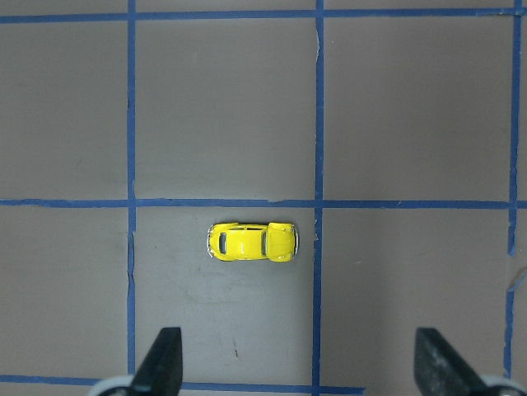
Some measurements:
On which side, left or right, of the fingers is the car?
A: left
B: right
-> A
